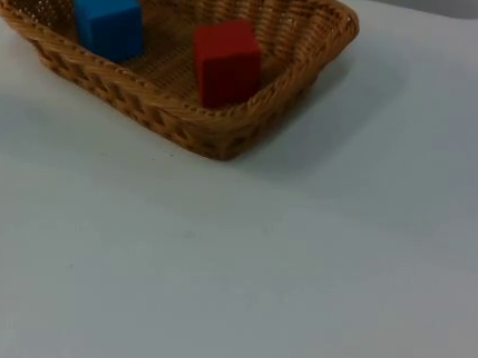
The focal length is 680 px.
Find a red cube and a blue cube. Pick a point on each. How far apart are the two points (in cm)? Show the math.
Red cube: at (226, 49), depth ≈ 55.7 cm
Blue cube: at (107, 11), depth ≈ 60.6 cm
Offset in the image plane ≈ 11.1 cm
Depth offset = 60.6 − 55.7 = 4.9 cm
Straight-line distance = √(offset in the image plane² + depth offset²) = √(11.1² + 4.9²) = 12.1 cm
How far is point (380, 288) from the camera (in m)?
0.47
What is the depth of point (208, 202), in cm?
53.2
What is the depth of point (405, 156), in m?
0.55
